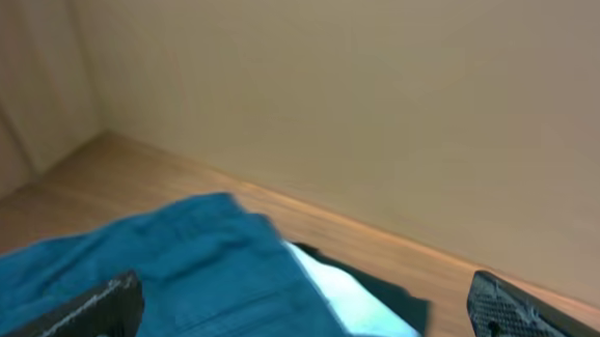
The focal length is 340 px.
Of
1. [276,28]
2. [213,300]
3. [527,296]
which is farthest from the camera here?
[276,28]

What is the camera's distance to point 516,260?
388mm

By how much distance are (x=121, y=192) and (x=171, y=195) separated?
0.202ft

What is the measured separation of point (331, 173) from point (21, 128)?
355 mm

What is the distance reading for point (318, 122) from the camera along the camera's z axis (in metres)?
0.361

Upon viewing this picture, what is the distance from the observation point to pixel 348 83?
320mm

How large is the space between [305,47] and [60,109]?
32.3cm

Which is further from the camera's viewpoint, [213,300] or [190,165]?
[190,165]

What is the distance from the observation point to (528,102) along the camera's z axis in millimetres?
272

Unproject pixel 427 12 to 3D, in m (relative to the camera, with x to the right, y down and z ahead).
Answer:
(0.099, -0.121, 0.259)

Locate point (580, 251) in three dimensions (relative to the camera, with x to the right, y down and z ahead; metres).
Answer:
(0.301, 0.089, 0.349)

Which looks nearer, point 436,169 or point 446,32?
point 446,32

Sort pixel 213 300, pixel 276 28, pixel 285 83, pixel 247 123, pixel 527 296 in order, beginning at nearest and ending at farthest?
pixel 527 296
pixel 213 300
pixel 276 28
pixel 285 83
pixel 247 123

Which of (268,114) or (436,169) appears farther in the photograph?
(268,114)

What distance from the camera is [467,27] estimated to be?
0.835ft

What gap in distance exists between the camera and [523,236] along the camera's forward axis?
36.3cm

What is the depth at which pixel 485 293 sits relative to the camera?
8.6 centimetres

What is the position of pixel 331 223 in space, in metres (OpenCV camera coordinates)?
(0.040, 0.070, 0.430)

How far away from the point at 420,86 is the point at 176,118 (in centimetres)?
29.8

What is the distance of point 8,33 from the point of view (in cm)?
34.3

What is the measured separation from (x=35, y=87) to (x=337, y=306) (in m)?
0.403

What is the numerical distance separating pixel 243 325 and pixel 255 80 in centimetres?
23.4

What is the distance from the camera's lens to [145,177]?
449mm
